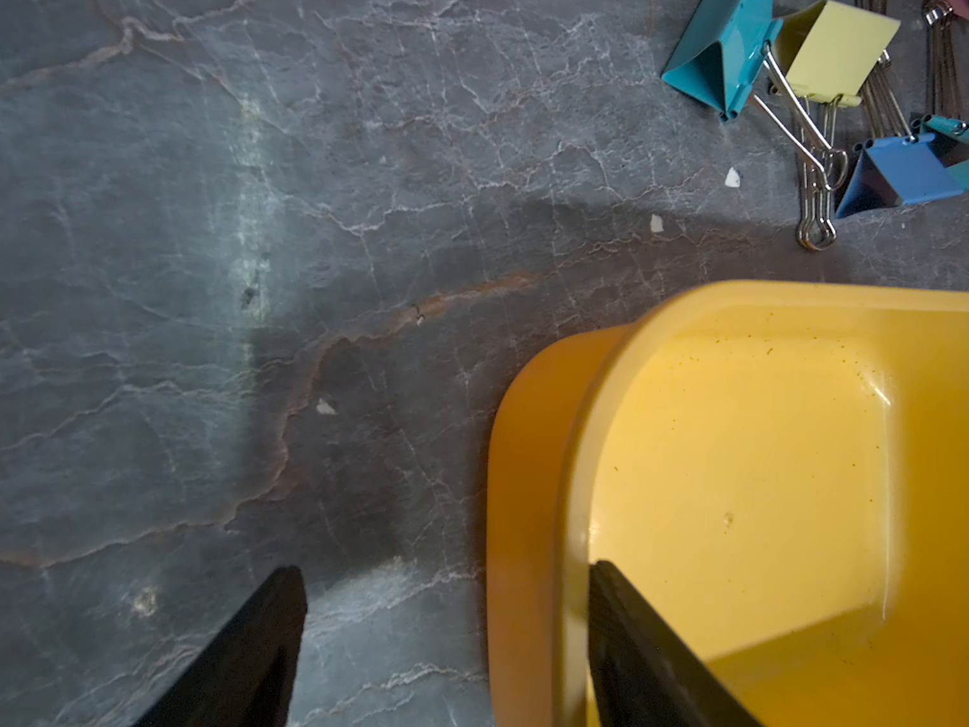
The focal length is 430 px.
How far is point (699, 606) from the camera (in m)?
0.173
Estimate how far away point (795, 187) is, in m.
0.203
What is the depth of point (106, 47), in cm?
11.5
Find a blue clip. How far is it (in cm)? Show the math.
Location: (713, 66)
Edges: (695, 11), (763, 47)
Size in pixels = √((763 - 695)² + (47 - 11)²) = 77 px
Actual size ≈ 3.2 cm
Distance = focal length × actual size / size in pixels = 430 × 3.2 / 77 = 17.9 cm
